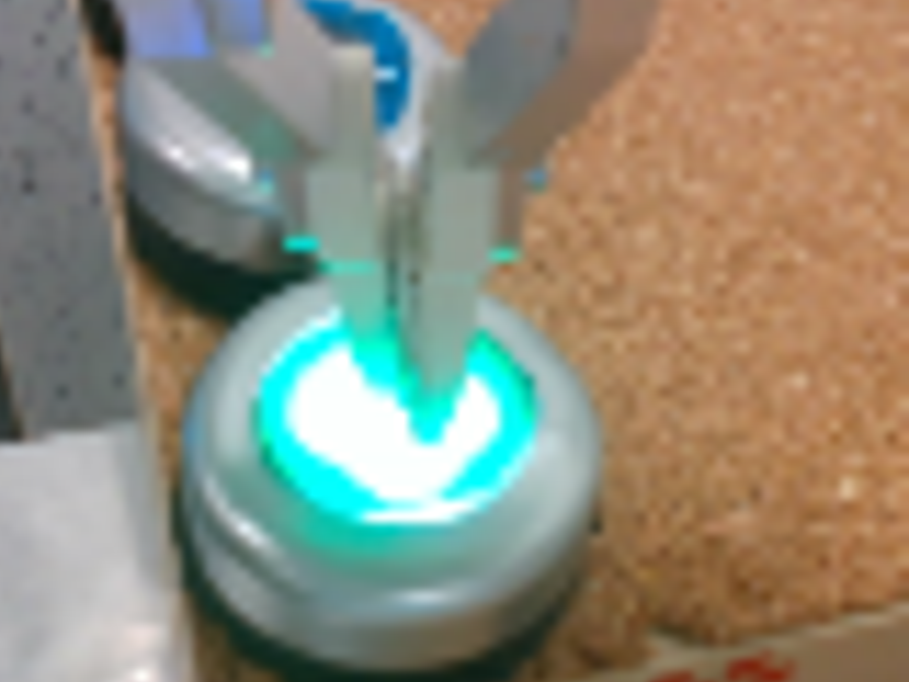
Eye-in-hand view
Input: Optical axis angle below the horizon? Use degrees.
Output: about 50°
